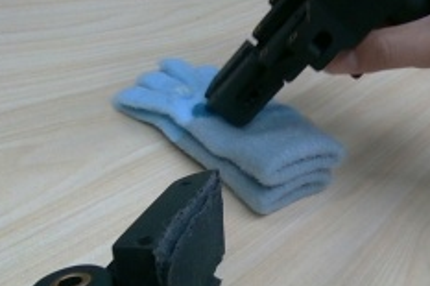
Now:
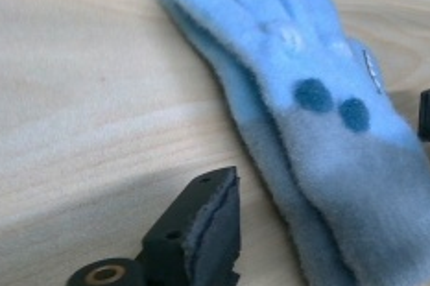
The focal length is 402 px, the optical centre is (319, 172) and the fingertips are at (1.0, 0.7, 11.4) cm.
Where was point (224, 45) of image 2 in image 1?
[151, 110]
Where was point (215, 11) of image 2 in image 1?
[140, 98]
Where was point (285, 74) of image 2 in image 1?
[186, 105]
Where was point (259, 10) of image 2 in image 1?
[165, 87]
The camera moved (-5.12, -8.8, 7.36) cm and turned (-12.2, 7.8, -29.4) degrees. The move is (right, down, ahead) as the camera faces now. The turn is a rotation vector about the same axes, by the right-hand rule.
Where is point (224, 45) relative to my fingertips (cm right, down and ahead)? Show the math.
Match in image 1: (151, 110)
Lens distortion: small
Corrected for the turn = (151, 110) rotated by (12.2, -7.8, 29.4) degrees = (152, -89)
Disparity in y = -89 - 45 = -134 px
Pixels from centre = -89 - 172 = -261 px
Depth = (focal length * move down - pixels from centre * move ahead) / disparity = (402 * (-8.8) - (-261) * 7.36) / (-134) = (-3537.6 - (-1920.96)) / (-134) = -1616.64 / (-134) = 12.1 cm
Right of the camera = (x - centre x) * depth / focal length = (224 - 319) * 12.1 / 402 = -2.9 cm
Down from the camera = (y - centre y) * depth / focal length = (45 - 172) * 12.1 / 402 = -3.8 cm
From the fingertips = (right, down, depth) - fingertips = (-2.9, -3.8, 12.1) - (1.0, 0.7, 11.4) = (-3.9, -4.5, 0.7) cm
Is that point where the fingertips would close? no
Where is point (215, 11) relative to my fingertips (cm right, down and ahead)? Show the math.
Match in image 1: (140, 98)
Lens distortion: small
Corrected for the turn = (140, 98) rotated by (12.2, -7.8, 29.4) degrees = (146, -110)
Disparity in y = -110 - 11 = -121 px
Pixels from centre = -110 - 172 = -282 px
Depth = (focal length * move down - pixels from centre * move ahead) / disparity = (402 * (-8.8) - (-282) * 7.36) / (-121) = (-3537.6 - (-2075.52)) / (-121) = -1462.08 / (-121) = 12.1 cm
Right of the camera = (x - centre x) * depth / focal length = (215 - 319) * 12.1 / 402 = -3.1 cm
Down from the camera = (y - centre y) * depth / focal length = (11 - 172) * 12.1 / 402 = -4.8 cm
From the fingertips = (right, down, depth) - fingertips = (-3.1, -4.8, 12.1) - (1.0, 0.7, 11.4) = (-4.1, -5.5, 0.7) cm
Is that point where the fingertips would close? no
